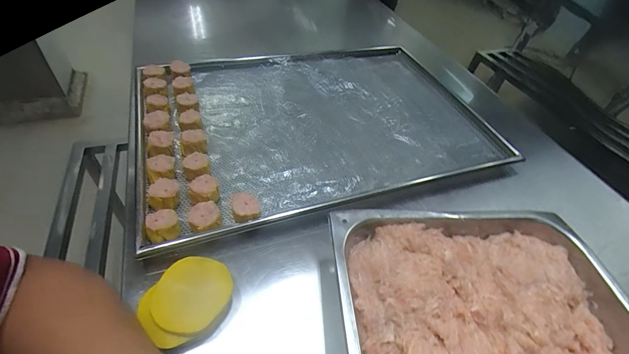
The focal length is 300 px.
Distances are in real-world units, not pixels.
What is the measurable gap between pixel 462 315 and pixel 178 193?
0.368 m

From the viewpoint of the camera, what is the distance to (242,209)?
38.3cm

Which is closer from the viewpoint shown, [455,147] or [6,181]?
[455,147]

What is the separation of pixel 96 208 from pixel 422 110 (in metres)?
1.217

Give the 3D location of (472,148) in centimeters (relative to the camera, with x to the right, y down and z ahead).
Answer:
(29.9, -5.5, 56.8)

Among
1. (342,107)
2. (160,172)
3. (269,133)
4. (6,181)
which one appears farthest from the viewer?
(6,181)

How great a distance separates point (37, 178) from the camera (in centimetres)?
147.0

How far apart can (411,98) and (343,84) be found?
0.153m

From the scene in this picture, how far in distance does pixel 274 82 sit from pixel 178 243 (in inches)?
16.36

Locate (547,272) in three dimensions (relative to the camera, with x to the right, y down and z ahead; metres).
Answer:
(0.264, 0.109, 0.341)

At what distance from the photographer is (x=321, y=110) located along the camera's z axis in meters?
0.605

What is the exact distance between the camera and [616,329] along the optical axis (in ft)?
1.094

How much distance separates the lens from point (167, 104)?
0.522 metres

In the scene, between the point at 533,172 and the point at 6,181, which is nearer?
the point at 533,172

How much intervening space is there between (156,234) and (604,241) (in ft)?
2.162

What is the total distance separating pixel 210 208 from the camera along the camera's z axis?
1.249 feet

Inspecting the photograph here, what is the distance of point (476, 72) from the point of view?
158.2cm

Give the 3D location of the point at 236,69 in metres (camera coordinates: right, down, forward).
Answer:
(-0.170, -0.233, 0.653)

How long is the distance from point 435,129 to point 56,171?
5.785 feet

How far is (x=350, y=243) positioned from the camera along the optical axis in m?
0.362

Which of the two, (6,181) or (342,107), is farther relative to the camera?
(6,181)

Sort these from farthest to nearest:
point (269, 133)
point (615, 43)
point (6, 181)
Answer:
1. point (6, 181)
2. point (615, 43)
3. point (269, 133)

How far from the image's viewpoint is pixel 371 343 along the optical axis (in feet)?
0.987
